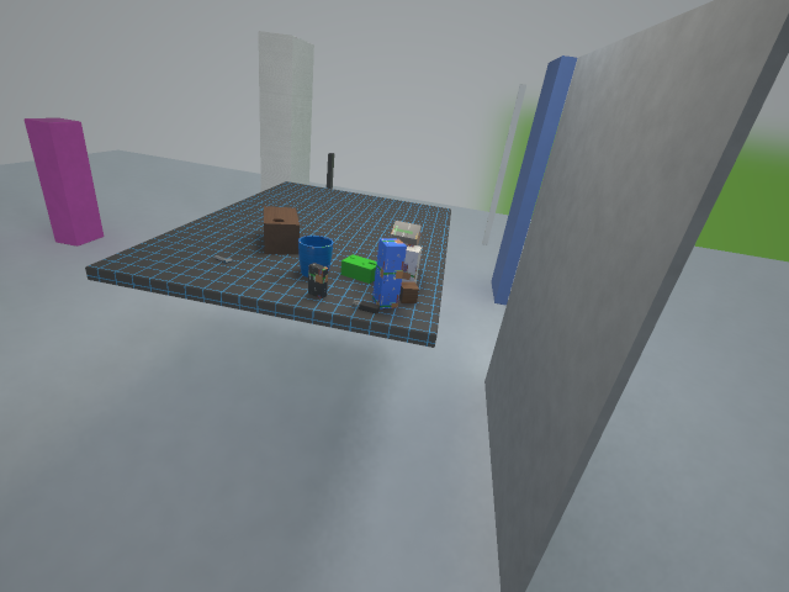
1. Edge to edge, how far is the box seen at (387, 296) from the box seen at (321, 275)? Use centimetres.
9.3
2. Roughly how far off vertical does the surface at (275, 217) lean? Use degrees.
88
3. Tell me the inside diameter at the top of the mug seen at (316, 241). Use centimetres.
6.8
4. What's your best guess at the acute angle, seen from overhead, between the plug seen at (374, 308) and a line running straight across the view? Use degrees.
16
